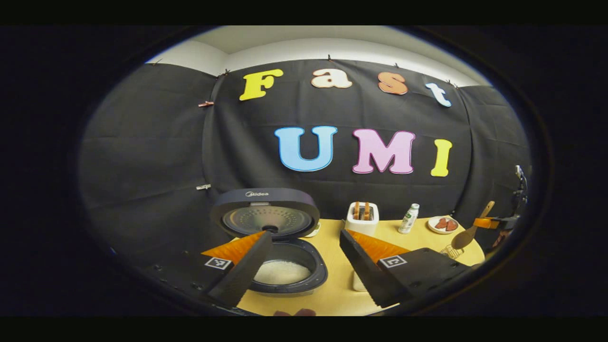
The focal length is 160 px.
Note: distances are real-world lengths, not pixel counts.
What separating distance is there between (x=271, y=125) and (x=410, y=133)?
788mm

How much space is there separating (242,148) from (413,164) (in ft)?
3.320

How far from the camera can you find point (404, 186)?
2.417ft

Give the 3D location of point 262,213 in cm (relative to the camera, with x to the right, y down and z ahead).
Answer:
(-10.0, 11.4, 34.3)

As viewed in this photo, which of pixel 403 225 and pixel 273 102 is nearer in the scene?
pixel 403 225

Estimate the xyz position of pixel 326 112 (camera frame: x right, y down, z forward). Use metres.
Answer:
(0.122, -0.362, 0.747)

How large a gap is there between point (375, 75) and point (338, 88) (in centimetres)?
25.8

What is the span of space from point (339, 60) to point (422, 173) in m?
0.906

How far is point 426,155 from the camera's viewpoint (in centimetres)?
66.3

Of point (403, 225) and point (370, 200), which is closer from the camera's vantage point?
point (403, 225)

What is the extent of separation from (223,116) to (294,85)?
19.60 inches

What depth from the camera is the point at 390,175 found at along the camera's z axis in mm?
748

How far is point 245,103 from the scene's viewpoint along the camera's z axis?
0.780 meters

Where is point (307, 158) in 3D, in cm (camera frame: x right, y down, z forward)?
(1.8, -8.6, 82.2)

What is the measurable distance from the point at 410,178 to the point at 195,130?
1.389 meters

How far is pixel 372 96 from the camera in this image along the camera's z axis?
26.58 inches

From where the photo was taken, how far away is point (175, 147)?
26.36 inches

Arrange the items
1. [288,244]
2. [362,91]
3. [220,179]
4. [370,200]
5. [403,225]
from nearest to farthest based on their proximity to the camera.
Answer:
[288,244]
[403,225]
[362,91]
[370,200]
[220,179]

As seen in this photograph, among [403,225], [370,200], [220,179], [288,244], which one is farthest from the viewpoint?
[220,179]

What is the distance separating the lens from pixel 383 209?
0.794 meters

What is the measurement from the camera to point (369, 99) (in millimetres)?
683

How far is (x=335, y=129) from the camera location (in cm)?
76.4

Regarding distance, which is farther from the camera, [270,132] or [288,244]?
[270,132]
